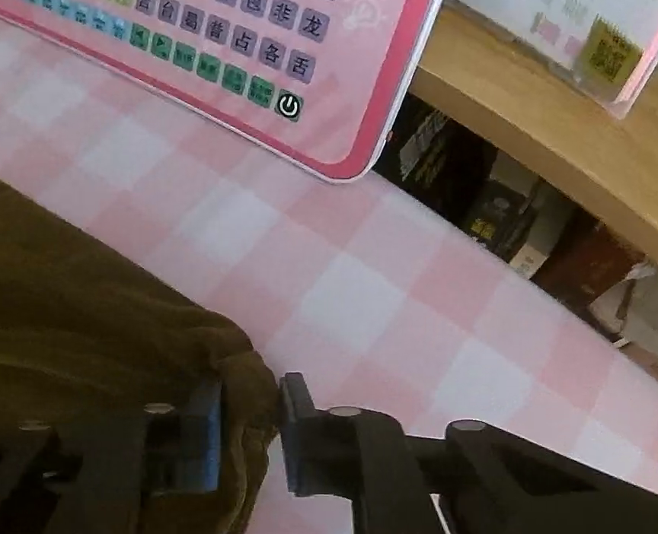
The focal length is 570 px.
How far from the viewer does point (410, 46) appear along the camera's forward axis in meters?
0.167

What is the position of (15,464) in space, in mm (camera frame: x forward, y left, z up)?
(69, 44, -29)

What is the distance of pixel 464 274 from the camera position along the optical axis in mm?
195

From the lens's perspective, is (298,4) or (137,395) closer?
(137,395)

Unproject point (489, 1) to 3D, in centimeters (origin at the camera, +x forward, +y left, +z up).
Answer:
(18.7, -6.1, 9.6)

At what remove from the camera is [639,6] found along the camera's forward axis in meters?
0.153

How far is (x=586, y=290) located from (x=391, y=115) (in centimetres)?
19.3

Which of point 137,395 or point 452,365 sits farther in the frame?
point 452,365

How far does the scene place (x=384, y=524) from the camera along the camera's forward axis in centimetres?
6.4

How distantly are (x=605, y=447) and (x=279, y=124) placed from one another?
161 mm

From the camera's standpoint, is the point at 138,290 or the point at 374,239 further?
the point at 374,239

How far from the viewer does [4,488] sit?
6.2 cm

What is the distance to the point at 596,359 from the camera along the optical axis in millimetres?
185

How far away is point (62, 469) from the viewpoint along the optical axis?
7.7 cm

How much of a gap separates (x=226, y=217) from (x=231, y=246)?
0.012 metres

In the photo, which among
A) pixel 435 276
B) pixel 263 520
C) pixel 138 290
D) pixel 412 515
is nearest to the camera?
pixel 412 515

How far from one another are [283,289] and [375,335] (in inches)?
1.31

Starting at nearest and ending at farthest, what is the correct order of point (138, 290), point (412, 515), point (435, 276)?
1. point (412, 515)
2. point (138, 290)
3. point (435, 276)

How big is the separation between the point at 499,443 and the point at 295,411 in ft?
0.137

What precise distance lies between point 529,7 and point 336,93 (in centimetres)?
7.7

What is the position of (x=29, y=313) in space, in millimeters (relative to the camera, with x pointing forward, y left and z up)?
(161, 94, -15)

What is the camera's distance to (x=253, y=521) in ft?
0.474

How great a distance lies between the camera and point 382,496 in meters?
0.071
